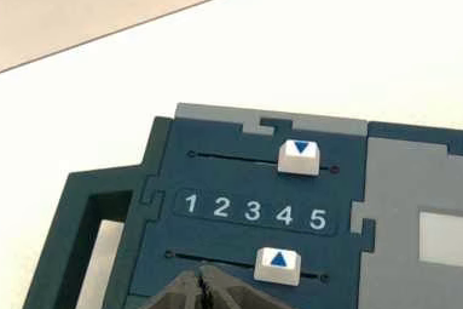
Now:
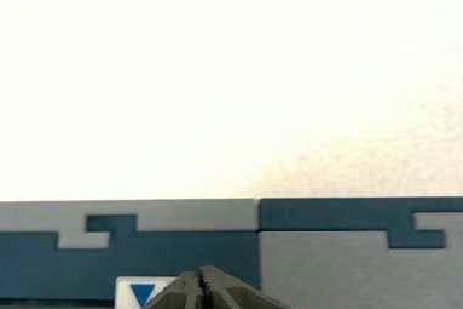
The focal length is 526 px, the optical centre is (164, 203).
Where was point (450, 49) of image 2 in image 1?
out of view
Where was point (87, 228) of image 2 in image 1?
[261, 124]
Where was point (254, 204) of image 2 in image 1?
[366, 123]
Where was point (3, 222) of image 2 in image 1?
[208, 115]
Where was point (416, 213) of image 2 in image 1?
out of view
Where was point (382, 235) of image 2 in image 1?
[444, 147]
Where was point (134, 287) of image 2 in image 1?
[297, 143]
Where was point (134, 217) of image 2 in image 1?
[291, 121]
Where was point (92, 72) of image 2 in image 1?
[241, 73]
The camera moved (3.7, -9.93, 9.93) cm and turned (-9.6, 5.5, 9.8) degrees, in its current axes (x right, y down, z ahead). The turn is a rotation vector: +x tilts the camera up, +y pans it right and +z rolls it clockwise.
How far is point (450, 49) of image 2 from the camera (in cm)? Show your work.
Match in image 1: out of view, so can't triangulate
Depth ≈ 26.2 cm
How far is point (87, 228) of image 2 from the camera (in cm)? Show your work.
Match in image 1: (261, 124)
Lens distortion: small
Corrected for the turn = (261, 124) rotated by (9.6, -5.5, -9.8) degrees = (190, 21)
Parallax in y = 21 - 228 = -207 px
Pixels from centre = 21 - 203 = -182 px
Depth = (focal length * move down - pixels from centre * move ahead) / parallax = (526 * (-9.93) - (-182) * 9.93) / (-207) = (-5223.18 - (-1807.26)) / (-207) = -3415.92 / (-207) = 16.5 cm
